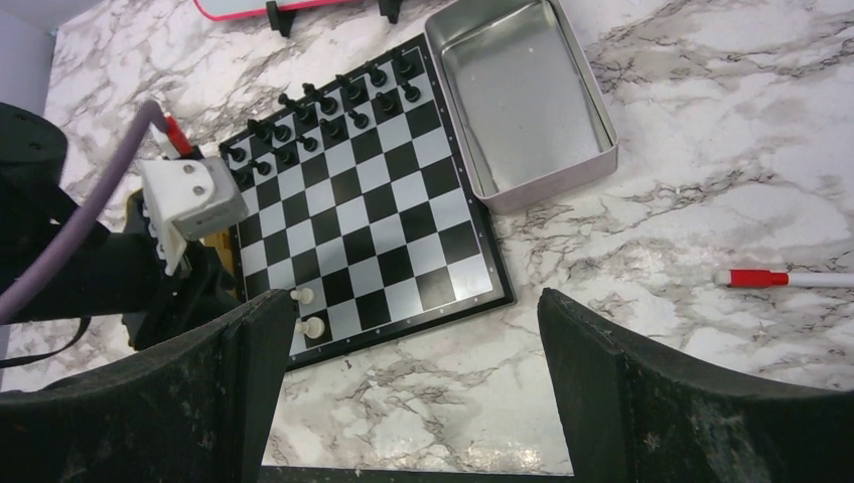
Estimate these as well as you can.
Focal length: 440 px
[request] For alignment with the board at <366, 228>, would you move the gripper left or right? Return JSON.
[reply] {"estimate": "left"}
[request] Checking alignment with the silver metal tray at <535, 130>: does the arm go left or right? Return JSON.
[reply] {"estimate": "right"}
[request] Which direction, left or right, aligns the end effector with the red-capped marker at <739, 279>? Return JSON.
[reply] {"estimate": "right"}
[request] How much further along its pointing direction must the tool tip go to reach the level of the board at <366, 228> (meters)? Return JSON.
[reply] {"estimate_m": 0.197}
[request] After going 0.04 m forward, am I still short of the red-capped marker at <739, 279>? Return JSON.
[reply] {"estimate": true}
